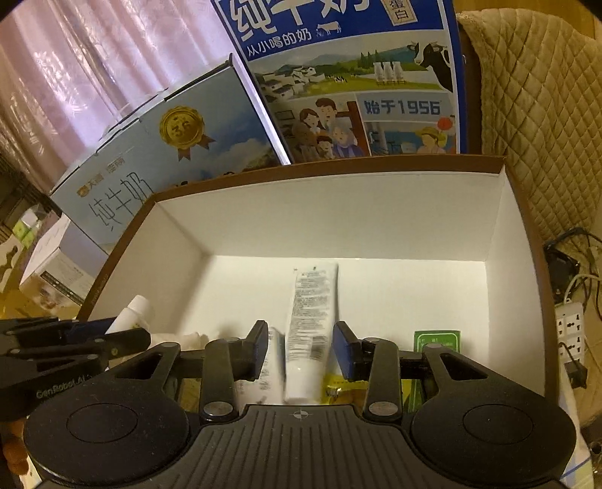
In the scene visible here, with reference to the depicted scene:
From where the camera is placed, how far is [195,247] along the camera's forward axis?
13.83 inches

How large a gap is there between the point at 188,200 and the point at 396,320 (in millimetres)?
231

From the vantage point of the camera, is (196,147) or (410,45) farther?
(196,147)

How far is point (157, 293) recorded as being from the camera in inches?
11.63

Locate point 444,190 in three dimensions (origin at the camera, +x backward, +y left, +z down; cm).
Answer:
(-17.6, -10.1, -5.0)

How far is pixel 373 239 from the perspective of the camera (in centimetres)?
24.6

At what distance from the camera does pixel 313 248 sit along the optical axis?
0.28 metres

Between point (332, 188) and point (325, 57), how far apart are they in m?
0.14

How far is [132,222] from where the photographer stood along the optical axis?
26.3cm

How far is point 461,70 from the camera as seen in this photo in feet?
0.55

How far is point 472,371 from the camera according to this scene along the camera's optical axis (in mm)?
68

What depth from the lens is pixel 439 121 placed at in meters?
0.22

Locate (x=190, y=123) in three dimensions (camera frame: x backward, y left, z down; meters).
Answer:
(-0.238, 0.107, -0.135)

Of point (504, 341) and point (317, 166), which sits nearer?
point (504, 341)

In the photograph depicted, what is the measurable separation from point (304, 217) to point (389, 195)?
3.16 inches

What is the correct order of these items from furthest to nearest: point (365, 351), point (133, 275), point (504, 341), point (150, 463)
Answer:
point (133, 275)
point (504, 341)
point (365, 351)
point (150, 463)

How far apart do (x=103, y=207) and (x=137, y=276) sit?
103 mm

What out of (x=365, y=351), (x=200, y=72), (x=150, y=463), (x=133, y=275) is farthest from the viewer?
(x=133, y=275)

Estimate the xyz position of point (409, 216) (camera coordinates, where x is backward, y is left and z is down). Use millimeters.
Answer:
(-208, -86, -35)

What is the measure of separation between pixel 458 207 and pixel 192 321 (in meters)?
0.30

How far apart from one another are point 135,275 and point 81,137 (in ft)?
4.47

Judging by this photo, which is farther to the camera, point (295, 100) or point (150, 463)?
point (295, 100)

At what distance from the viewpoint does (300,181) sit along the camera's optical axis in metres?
0.21
